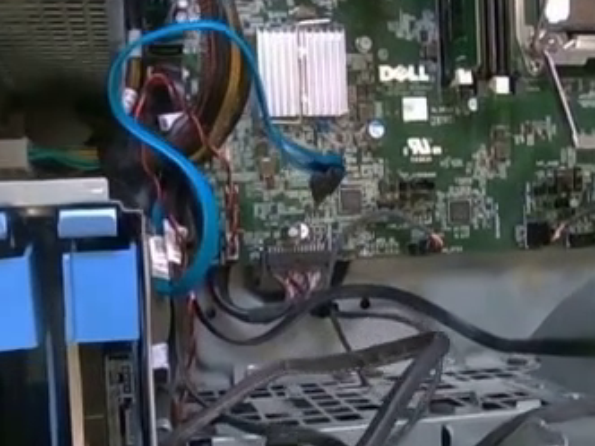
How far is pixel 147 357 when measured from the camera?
21.0 cm

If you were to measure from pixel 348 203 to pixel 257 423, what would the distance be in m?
0.128

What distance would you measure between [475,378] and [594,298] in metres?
0.071

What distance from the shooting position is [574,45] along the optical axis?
38.7cm

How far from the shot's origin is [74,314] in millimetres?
196

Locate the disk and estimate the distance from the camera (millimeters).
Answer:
(110, 428), 203 millimeters

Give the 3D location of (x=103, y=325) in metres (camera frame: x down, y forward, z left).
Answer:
(0.029, 0.199, 0.056)

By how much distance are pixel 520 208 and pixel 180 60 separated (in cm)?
19.3

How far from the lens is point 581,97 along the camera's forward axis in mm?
396

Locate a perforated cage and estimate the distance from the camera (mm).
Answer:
(475, 400), 305 mm

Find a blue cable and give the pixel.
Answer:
(192,22)

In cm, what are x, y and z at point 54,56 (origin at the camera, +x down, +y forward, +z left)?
(-6.0, 25.3, 8.8)

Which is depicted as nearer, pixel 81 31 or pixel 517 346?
pixel 81 31

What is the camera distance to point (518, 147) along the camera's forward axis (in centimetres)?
38.7

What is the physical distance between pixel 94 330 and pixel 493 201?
9.77 inches

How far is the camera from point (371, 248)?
364 millimetres

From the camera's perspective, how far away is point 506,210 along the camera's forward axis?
0.385m

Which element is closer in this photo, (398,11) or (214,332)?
(214,332)

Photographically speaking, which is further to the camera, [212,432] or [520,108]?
[520,108]

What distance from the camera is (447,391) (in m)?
0.331
